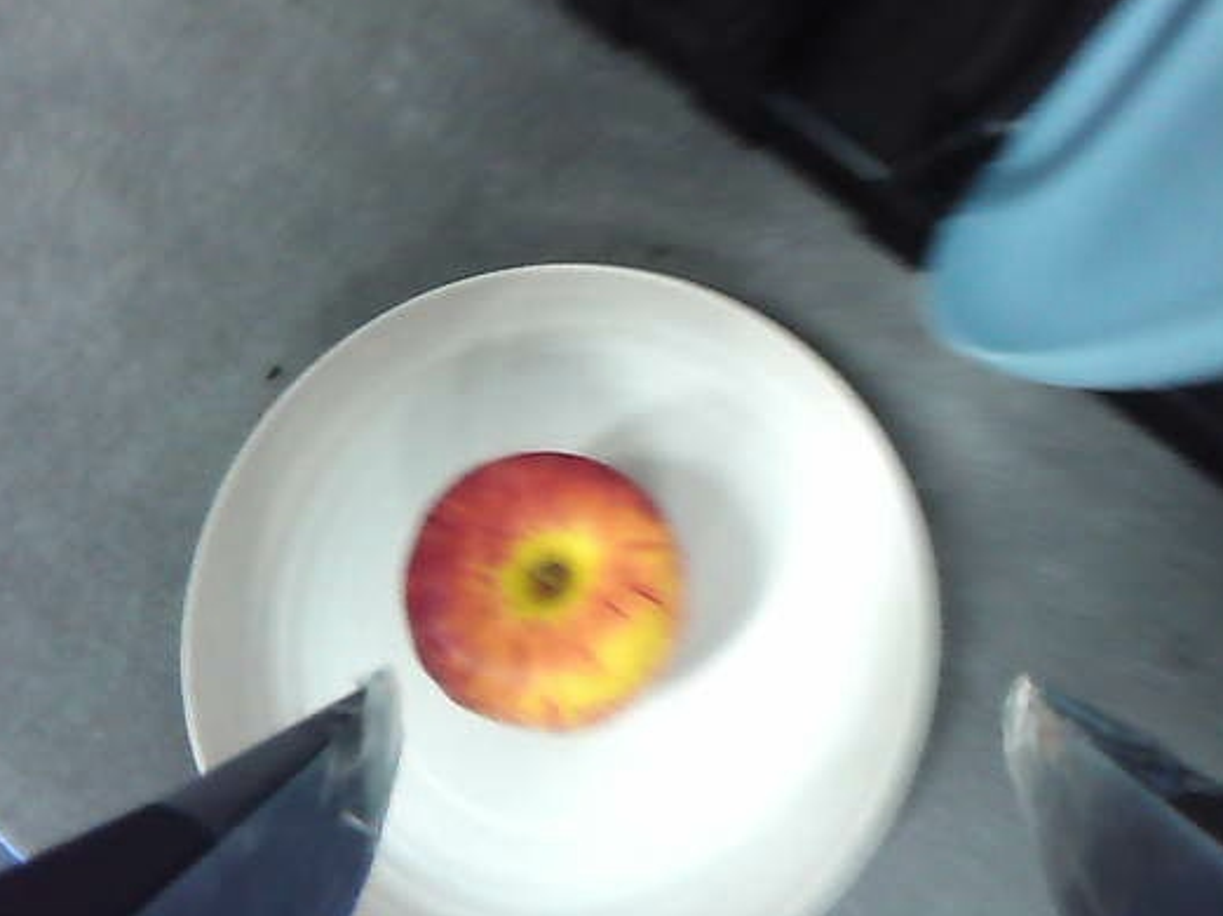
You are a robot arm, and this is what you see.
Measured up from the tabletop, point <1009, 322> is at 9 centimetres.
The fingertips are 17 centimetres off the tabletop.
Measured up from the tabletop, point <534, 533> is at 7 centimetres.
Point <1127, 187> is 10 centimetres above the tabletop.
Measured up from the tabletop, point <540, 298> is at 2 centimetres.
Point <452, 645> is 7 centimetres above the tabletop.
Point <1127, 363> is 11 centimetres above the tabletop.
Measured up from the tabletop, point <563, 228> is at 0 centimetres.
